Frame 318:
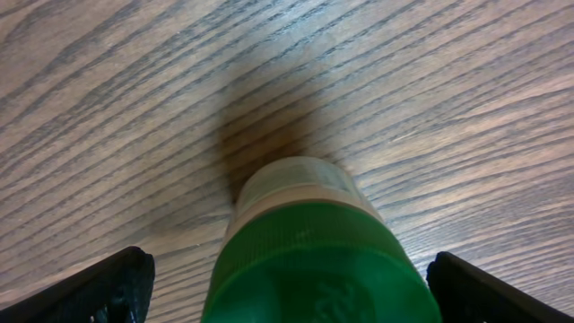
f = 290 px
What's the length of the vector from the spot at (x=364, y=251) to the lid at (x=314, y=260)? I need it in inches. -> It's about 0.5 in.
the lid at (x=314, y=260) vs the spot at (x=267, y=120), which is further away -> I'd go with the spot at (x=267, y=120).
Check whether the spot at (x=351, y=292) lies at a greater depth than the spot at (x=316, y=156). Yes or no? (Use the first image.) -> No.
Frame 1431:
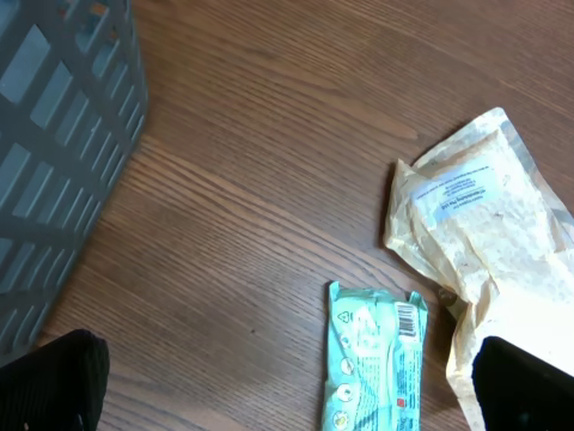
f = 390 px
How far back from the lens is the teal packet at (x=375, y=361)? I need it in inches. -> Looks like 11.3 in.
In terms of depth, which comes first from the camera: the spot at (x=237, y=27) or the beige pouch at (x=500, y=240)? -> The closer one is the beige pouch at (x=500, y=240).
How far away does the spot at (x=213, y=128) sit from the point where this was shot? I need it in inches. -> 13.1 in.
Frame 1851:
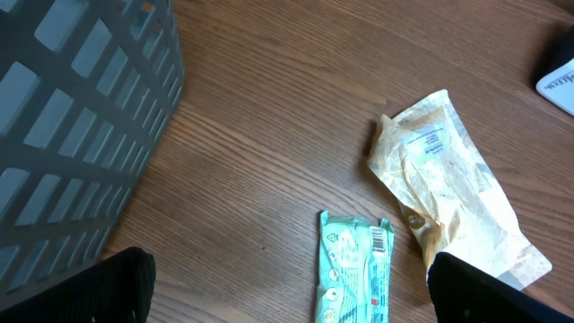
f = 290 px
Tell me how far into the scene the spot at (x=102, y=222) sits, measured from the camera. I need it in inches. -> Roughly 9.4 in from the viewpoint.
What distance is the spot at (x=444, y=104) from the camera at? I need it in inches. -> Looks like 13.6 in.
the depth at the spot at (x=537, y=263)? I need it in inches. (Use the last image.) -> The spot at (x=537, y=263) sits about 12.0 in away.
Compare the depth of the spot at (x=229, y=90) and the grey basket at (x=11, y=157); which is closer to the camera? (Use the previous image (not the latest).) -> The grey basket at (x=11, y=157) is in front.
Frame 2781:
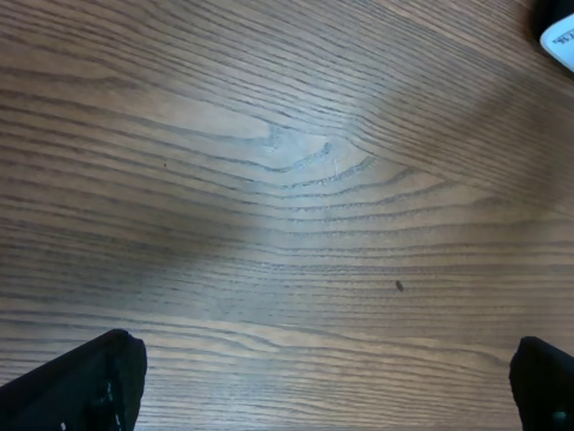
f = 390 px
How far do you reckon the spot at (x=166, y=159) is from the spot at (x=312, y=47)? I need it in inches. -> It's about 4.2 in.
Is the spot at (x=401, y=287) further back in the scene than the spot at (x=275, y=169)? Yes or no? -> Yes.
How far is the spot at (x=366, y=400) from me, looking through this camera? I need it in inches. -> Close to 11.1 in.
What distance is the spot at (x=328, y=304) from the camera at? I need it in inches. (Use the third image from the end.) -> 12.4 in or so.
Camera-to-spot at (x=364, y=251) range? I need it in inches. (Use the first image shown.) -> 2.8 in.
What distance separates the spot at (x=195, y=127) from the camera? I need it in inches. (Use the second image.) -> Depth: 13.0 in.
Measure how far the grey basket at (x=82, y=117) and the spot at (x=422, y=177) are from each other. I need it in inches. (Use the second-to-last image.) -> Close to 11.0 in.
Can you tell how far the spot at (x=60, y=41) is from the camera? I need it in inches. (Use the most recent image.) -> 7.8 in, roughly.
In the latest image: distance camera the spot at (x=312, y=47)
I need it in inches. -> I'd estimate 9.0 in.
